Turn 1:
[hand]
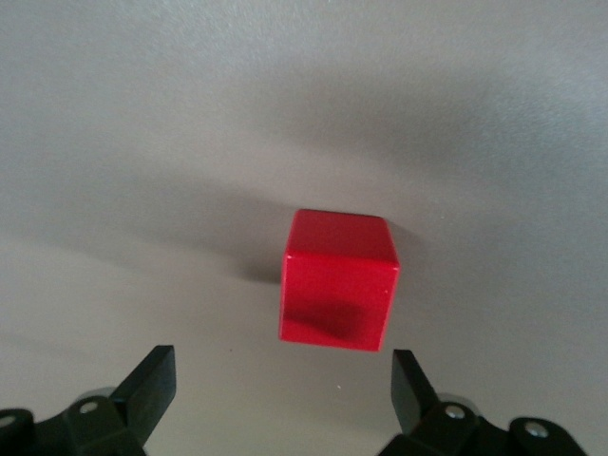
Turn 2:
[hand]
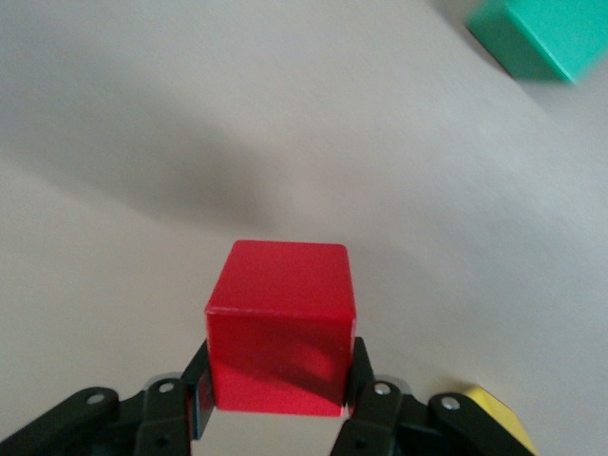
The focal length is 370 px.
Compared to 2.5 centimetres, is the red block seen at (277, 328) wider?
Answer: yes
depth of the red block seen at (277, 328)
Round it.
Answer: Around 12 centimetres.
